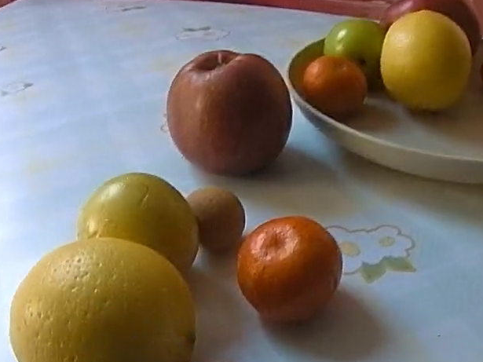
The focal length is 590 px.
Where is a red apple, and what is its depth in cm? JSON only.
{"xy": [228, 103], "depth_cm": 26.6}
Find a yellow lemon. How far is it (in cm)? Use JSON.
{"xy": [102, 319], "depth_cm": 16.2}
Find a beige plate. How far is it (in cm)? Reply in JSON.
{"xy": [477, 141], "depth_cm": 31.6}
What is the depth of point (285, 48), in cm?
44.3
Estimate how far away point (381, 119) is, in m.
0.334
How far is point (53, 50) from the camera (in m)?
0.457
